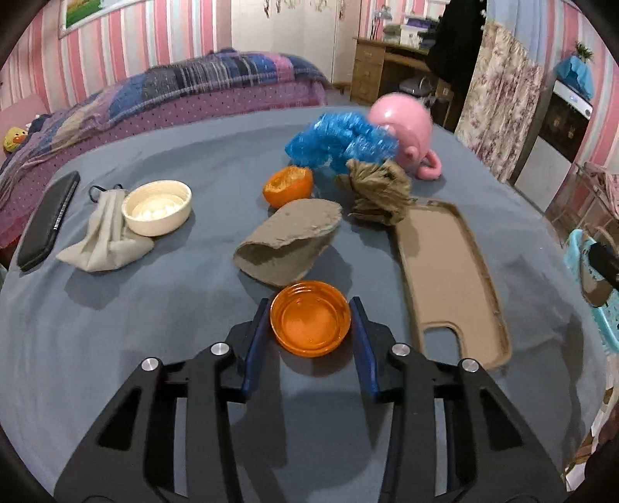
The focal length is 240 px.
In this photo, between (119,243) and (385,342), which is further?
(119,243)

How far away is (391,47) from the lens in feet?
4.813

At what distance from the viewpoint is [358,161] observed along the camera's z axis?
0.517ft

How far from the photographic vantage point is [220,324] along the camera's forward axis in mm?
123

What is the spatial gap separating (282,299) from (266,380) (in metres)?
0.044

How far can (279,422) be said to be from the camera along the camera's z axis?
0.091 m

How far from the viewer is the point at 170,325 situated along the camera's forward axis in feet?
0.390

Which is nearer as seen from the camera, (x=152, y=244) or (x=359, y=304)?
(x=359, y=304)

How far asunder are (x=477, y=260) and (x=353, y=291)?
110mm

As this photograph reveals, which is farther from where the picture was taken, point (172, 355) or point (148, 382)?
point (172, 355)

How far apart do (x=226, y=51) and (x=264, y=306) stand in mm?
2560

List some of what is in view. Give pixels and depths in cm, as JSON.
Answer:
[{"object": "orange lid", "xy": [310, 323], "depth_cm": 11.6}]

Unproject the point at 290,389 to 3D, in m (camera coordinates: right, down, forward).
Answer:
(-0.009, 0.071, 0.103)

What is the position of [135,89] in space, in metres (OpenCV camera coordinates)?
(-0.751, -0.673, 0.652)

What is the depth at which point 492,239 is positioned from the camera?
0.180 m

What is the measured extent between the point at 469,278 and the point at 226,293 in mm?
169

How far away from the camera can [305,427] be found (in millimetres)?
90

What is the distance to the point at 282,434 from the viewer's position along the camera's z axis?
87 millimetres
